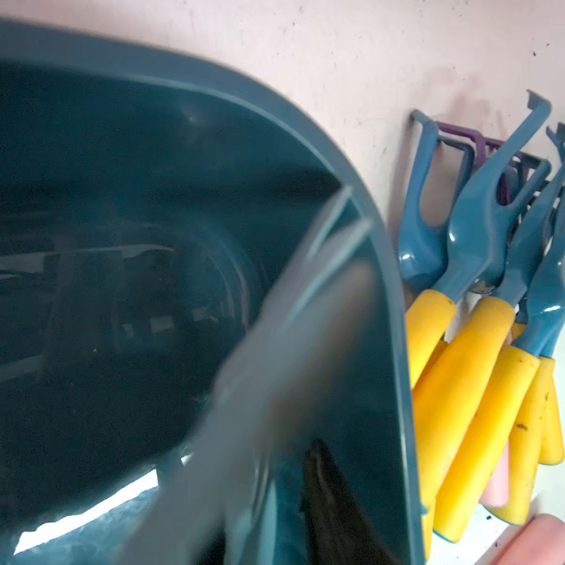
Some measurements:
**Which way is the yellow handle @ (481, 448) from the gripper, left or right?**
It's right for the yellow handle @ (481, 448).

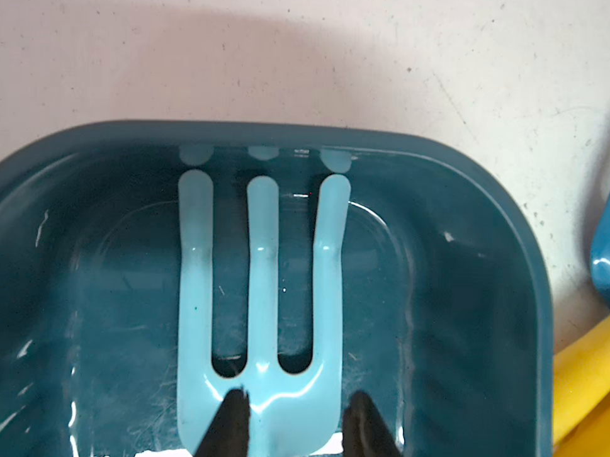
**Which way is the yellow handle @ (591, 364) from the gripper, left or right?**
It's right for the yellow handle @ (591, 364).

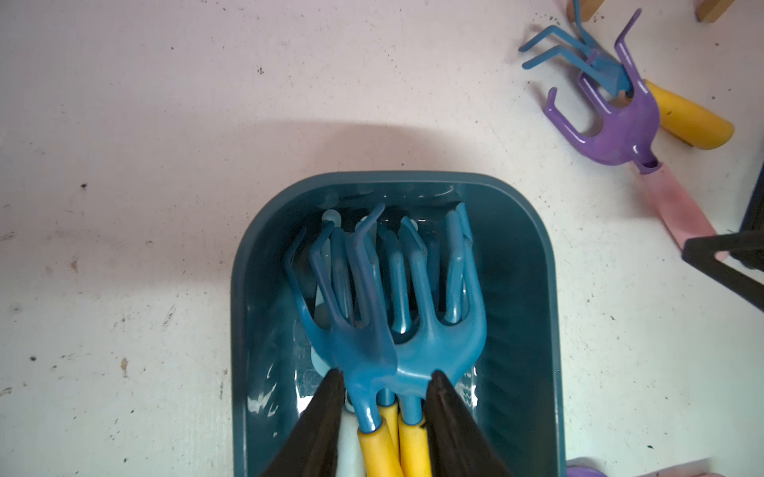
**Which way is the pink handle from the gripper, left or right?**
It's right for the pink handle.

